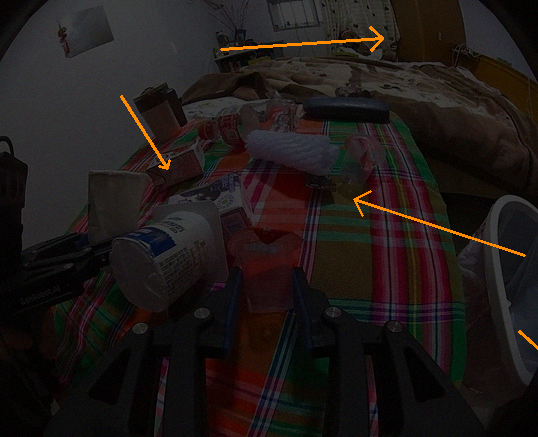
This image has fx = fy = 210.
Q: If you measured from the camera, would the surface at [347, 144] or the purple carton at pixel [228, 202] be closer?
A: purple carton at pixel [228, 202]
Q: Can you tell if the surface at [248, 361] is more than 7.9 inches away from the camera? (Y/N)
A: N
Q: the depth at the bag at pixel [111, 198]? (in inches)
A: 4.4
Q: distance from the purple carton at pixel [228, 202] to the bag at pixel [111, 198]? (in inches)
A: 3.4
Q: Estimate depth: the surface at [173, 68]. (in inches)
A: 50.4
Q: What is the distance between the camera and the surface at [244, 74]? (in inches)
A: 27.7
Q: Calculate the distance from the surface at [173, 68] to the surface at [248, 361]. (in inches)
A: 78.4
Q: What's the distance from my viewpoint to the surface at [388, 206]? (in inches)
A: 6.0
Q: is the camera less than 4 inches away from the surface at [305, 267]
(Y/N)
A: N
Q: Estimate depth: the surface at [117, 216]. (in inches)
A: 4.8
